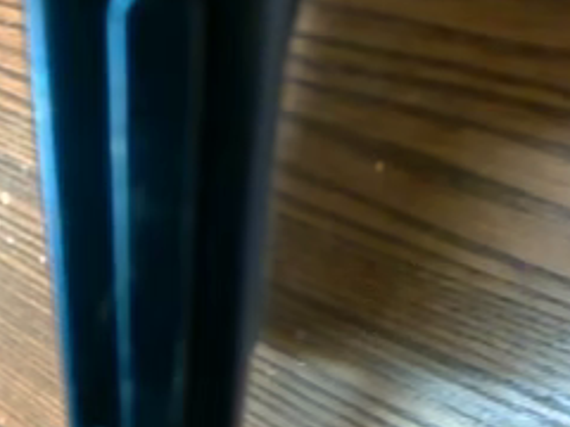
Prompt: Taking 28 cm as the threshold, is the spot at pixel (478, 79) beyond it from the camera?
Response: No

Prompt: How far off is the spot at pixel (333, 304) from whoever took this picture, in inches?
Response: That's 5.9 in.

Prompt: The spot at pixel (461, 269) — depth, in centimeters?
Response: 13.3 cm or so.

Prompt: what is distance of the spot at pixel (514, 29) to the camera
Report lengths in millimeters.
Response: I'd say 117 mm.

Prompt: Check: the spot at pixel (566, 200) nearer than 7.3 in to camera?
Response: Yes

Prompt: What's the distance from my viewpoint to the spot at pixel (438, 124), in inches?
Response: It's 5.0 in away.

